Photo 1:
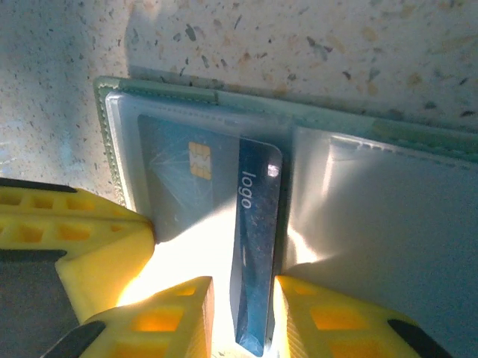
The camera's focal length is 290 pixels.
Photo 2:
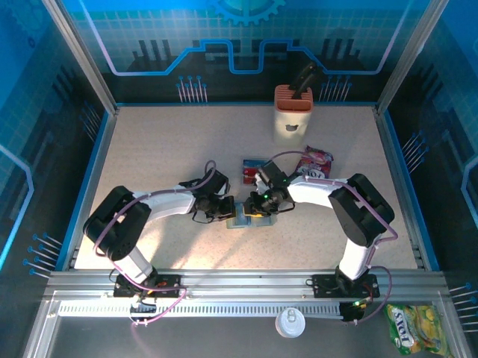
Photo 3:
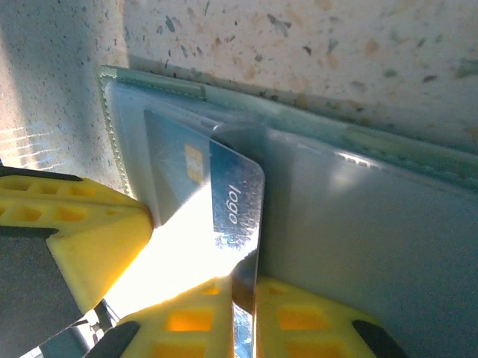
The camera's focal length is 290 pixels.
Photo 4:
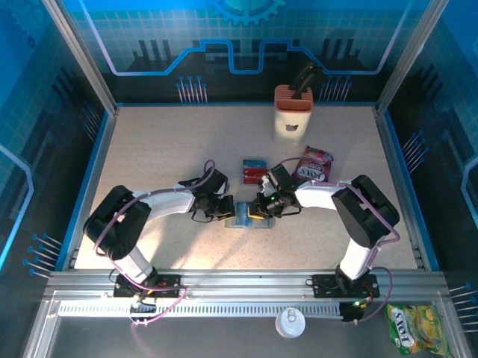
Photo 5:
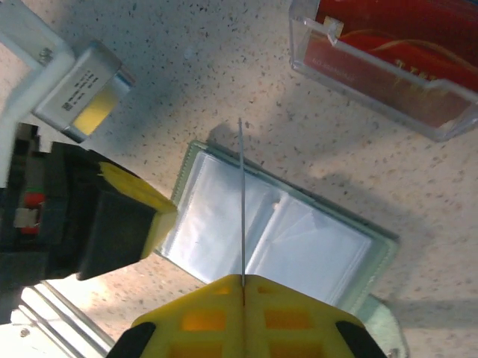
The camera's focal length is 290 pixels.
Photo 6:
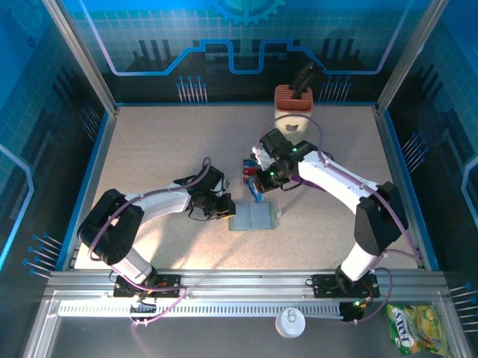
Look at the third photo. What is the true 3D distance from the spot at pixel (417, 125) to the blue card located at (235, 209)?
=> From the spot at pixel (417, 125) to the blue card located at (235, 209) it is 4.7 centimeters.
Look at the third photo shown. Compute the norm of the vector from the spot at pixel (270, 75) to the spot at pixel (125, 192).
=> The distance from the spot at pixel (270, 75) to the spot at pixel (125, 192) is 10.8 centimeters.
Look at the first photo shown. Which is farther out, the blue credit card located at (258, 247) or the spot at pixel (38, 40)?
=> Between the blue credit card located at (258, 247) and the spot at pixel (38, 40), the object deeper in the scene is the spot at pixel (38, 40).
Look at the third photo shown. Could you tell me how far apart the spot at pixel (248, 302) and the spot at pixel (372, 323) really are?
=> Taking depth into account, the spot at pixel (248, 302) and the spot at pixel (372, 323) are 3.6 centimeters apart.
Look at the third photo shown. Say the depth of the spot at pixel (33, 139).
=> Seen from the camera, the spot at pixel (33, 139) lies at a depth of 27.0 centimeters.
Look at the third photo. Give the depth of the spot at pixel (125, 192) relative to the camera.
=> Measured from the camera, the spot at pixel (125, 192) is 14.9 centimeters away.
